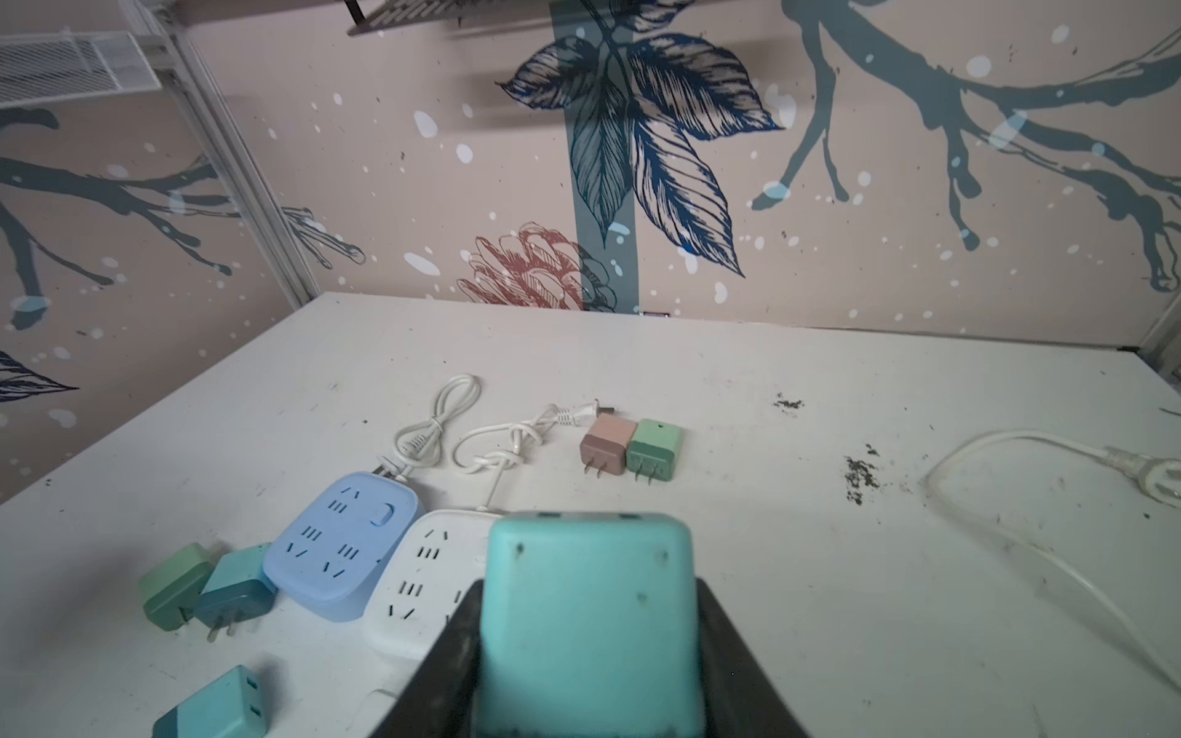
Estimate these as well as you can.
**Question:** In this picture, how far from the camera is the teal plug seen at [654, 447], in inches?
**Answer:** The depth is 14.3 in.

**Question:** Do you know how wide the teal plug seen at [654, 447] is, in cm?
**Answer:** It measures about 4.2 cm.

